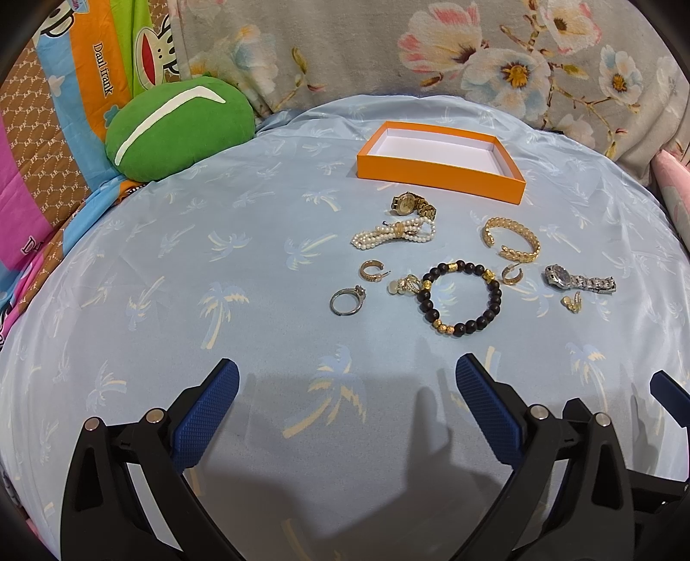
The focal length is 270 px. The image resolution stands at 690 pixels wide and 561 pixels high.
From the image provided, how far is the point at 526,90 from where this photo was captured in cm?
37.0

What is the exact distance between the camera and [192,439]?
0.063 metres

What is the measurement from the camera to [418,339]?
0.150 m

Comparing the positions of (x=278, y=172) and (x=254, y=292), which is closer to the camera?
(x=254, y=292)

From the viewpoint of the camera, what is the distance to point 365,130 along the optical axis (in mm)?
442

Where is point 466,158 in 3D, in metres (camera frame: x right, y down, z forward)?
(0.195, -0.196, 0.362)

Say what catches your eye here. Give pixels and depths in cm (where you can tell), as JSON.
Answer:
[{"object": "pearl bracelet", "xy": [395, 231]}, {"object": "empty orange box", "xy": [439, 178], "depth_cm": 27.8}, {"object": "green cushion", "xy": [177, 129], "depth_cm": 39.3}, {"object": "floral blanket", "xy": [431, 52]}, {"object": "gold watch", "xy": [411, 205], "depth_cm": 24.3}, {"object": "black bead bracelet", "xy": [461, 297]}]

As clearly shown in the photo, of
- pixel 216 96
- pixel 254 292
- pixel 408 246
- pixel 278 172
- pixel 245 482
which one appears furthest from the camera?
pixel 216 96

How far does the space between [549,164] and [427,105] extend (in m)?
0.263

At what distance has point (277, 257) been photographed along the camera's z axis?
210 millimetres

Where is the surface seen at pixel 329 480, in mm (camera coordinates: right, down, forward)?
(-8, 93, 98)

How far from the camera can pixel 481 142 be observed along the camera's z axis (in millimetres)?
387

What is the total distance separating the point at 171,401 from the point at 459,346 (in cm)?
17.9

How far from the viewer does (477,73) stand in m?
0.386

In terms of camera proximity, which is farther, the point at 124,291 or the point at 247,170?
the point at 247,170

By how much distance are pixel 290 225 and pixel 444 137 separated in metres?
0.348

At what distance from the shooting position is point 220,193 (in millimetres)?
317

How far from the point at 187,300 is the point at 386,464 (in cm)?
17.9
